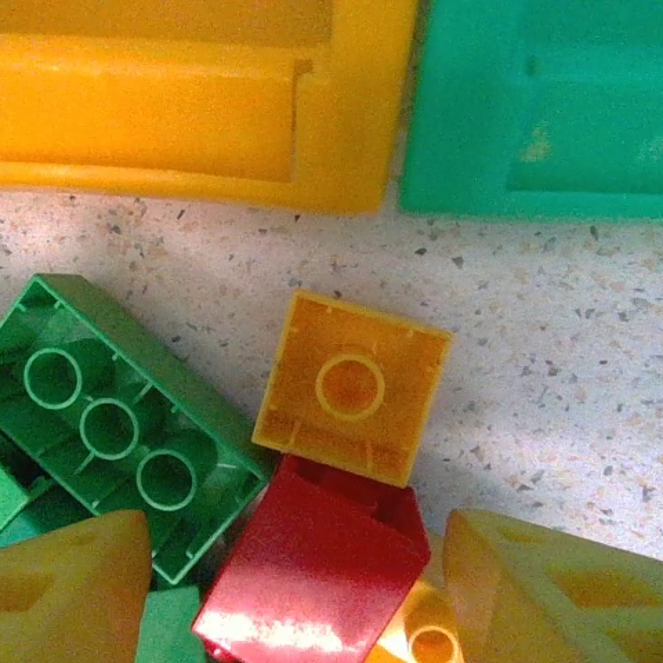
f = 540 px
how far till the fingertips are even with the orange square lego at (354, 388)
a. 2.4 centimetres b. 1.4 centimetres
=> a. 2.4 centimetres
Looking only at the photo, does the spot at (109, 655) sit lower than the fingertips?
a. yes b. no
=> a. yes
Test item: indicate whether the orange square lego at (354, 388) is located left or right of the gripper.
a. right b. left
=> a. right
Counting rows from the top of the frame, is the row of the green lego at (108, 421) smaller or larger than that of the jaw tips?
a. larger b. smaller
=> b. smaller
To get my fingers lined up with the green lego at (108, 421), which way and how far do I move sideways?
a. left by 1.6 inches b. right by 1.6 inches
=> a. left by 1.6 inches
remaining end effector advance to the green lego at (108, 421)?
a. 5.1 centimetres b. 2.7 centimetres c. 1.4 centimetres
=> b. 2.7 centimetres
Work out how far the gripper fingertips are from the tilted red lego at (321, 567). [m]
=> 0.011 metres
